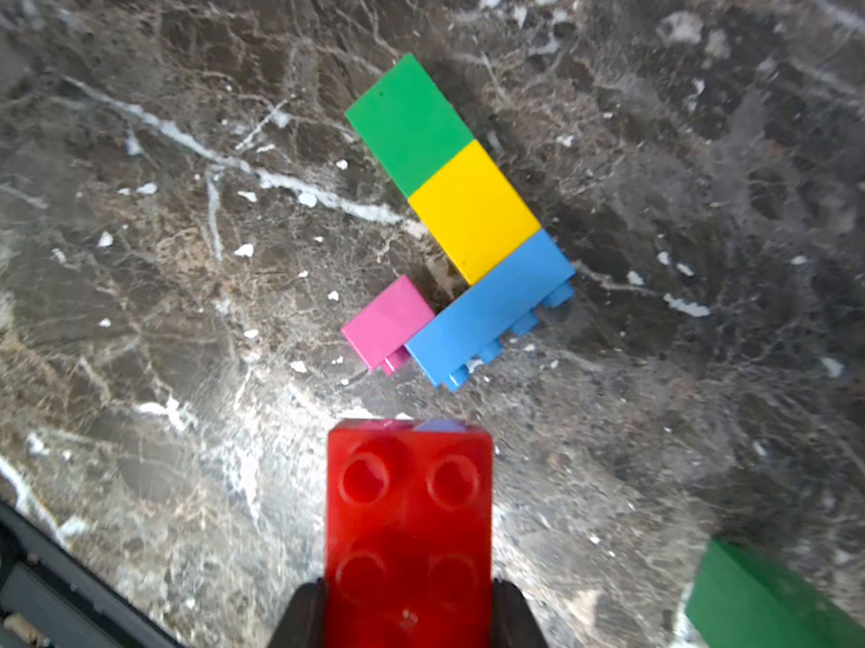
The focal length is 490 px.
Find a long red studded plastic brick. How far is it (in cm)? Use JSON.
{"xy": [409, 494], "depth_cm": 8.6}
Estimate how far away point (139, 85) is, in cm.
22.6
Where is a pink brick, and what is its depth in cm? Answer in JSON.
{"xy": [400, 312], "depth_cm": 18.3}
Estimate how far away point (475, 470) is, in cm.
8.5
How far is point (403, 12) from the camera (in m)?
0.209
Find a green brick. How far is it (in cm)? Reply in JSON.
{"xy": [404, 119], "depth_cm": 18.0}
